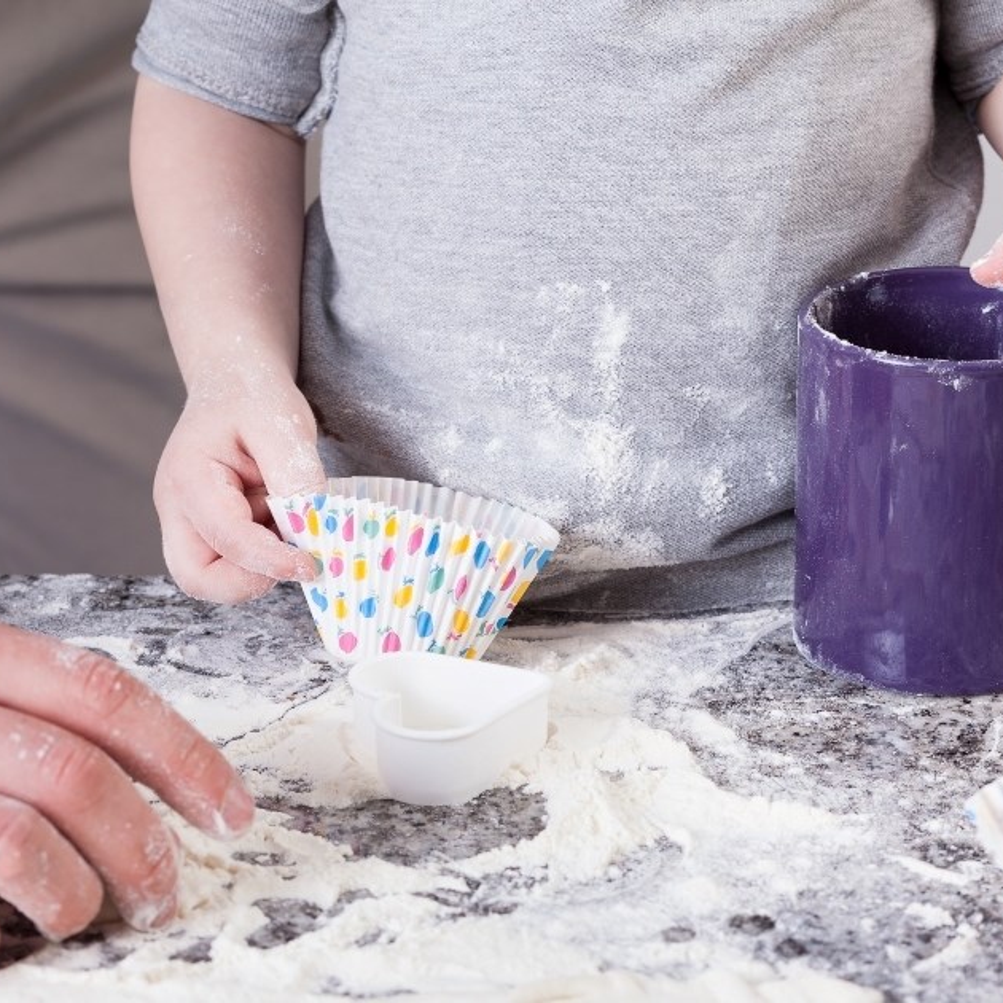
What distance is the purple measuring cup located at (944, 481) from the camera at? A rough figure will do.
76 centimeters.
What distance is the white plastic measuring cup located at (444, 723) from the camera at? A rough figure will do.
77 centimeters.
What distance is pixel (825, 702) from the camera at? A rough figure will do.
79 centimeters.
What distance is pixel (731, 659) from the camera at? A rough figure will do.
82 centimeters.
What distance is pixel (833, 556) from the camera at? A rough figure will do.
79 centimeters.
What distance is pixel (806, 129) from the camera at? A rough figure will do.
81 centimeters.
